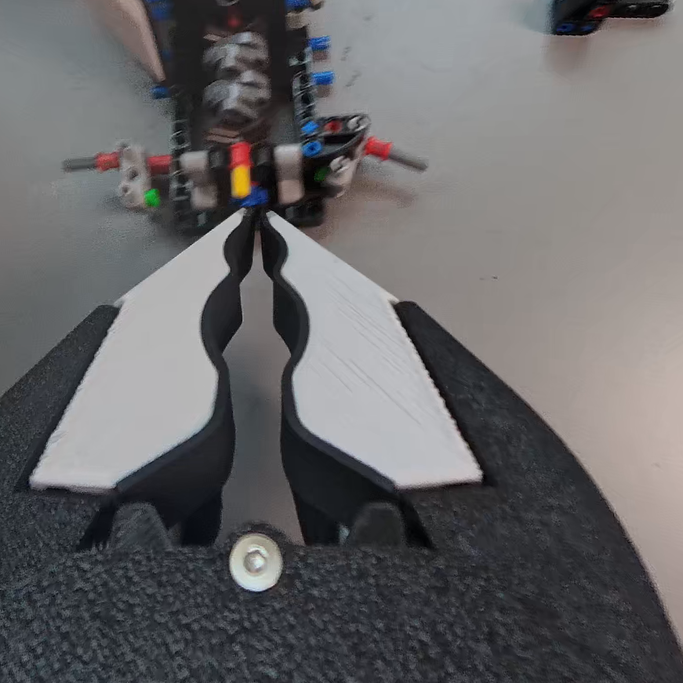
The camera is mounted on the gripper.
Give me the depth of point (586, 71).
179 mm

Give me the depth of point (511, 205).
176 mm

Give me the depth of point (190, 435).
70 mm

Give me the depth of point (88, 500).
61 mm

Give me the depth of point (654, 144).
179 mm

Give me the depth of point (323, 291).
100 mm

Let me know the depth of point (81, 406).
70 mm

